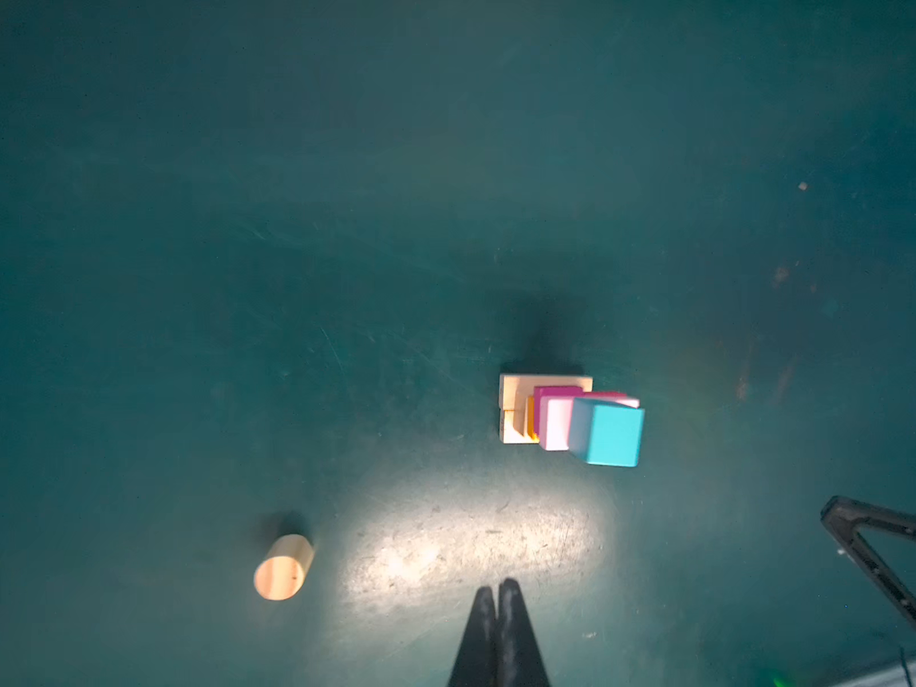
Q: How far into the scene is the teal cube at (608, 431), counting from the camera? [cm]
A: approx. 20 cm
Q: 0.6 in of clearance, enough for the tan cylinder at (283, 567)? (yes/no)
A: no
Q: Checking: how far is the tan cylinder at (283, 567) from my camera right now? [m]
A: approx. 0.25 m
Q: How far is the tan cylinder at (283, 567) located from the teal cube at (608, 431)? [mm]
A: approx. 225 mm
